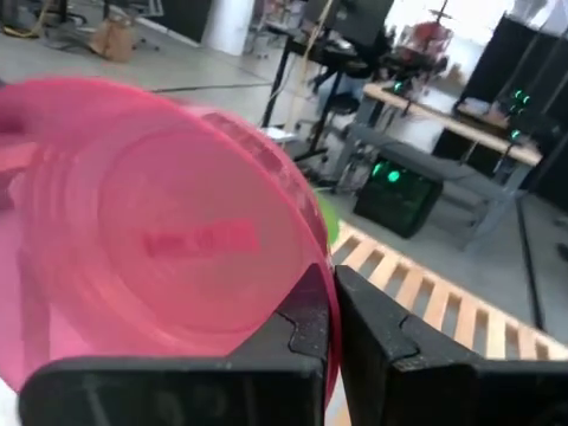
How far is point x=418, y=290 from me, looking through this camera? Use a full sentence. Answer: The distance from the camera to point x=418, y=290 is 35.0 cm.
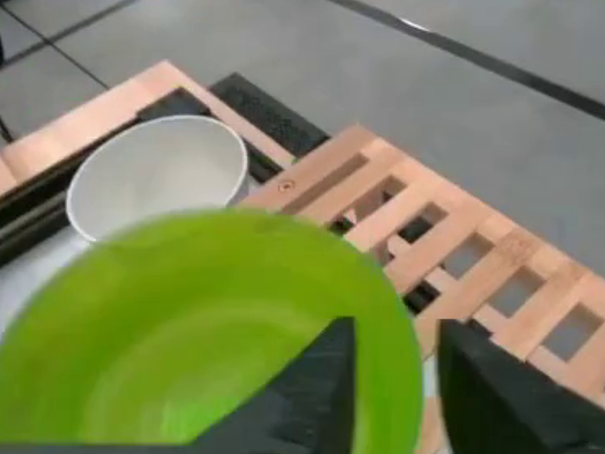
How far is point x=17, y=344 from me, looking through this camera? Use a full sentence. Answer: The distance from the camera to point x=17, y=344 is 18.1 cm.
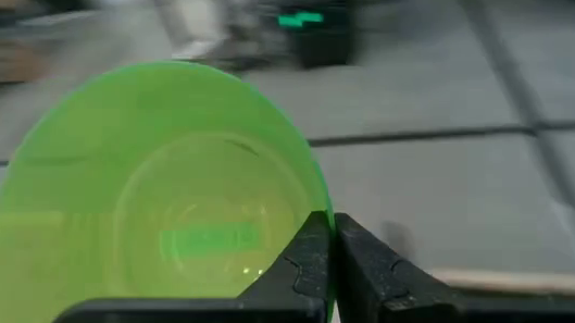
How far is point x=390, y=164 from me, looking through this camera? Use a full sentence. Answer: The distance from the camera to point x=390, y=164 is 172.1 cm.
